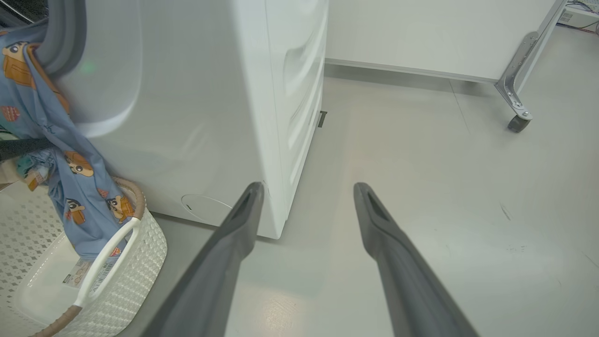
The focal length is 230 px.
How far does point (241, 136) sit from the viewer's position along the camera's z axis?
24.9 centimetres

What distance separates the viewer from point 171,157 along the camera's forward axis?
0.30 meters

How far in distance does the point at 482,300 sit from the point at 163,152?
1.920 feet

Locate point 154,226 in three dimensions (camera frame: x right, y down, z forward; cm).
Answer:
(-25.4, 6.9, 38.7)

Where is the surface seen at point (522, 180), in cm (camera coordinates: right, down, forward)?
(59.1, -1.6, 58.7)

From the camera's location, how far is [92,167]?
0.34 m

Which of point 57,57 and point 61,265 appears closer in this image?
point 57,57

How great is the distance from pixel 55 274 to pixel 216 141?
1.512 ft

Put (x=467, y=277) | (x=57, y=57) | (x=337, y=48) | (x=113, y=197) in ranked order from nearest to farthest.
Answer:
1. (x=57, y=57)
2. (x=113, y=197)
3. (x=467, y=277)
4. (x=337, y=48)

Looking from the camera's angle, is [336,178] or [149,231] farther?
[336,178]

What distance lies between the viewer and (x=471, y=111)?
0.79 m

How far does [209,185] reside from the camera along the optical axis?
338mm

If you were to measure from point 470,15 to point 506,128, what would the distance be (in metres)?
0.37

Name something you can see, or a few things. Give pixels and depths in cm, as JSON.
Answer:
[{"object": "white washing machine", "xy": [210, 116], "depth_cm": 23.4}, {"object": "basket", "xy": [140, 244], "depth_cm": 34.3}, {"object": "caster", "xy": [518, 124], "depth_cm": 68.8}]

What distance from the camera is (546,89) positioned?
0.90 meters

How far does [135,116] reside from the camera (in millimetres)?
254

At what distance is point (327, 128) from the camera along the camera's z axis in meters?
0.72

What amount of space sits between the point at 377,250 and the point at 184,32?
207 millimetres
